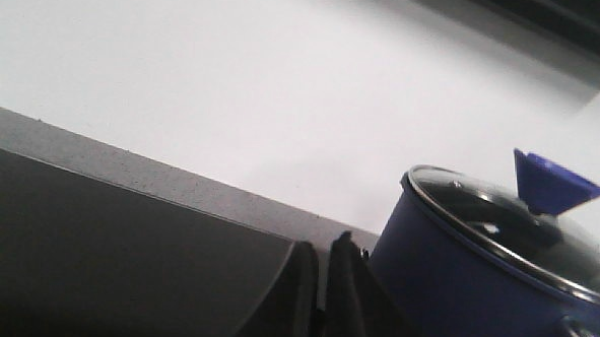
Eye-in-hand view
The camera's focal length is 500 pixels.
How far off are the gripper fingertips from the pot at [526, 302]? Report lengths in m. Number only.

0.186

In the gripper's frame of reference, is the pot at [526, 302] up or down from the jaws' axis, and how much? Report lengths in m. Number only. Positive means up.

-0.101

